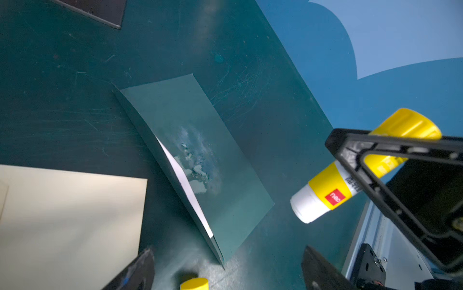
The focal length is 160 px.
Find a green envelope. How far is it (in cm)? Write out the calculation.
Position in the image: (172, 114)
Opposite edges: (153, 82), (248, 235)
Size in pixels = √((248 - 153)² + (235 - 82)²) = 180 px
Physical size ≈ 21.6 cm
Distance = focal length × physical size / size in pixels = 160 × 21.6 / 180 = 19.2 cm
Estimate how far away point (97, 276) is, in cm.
12.9
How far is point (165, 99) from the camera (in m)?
0.205
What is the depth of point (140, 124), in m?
0.164
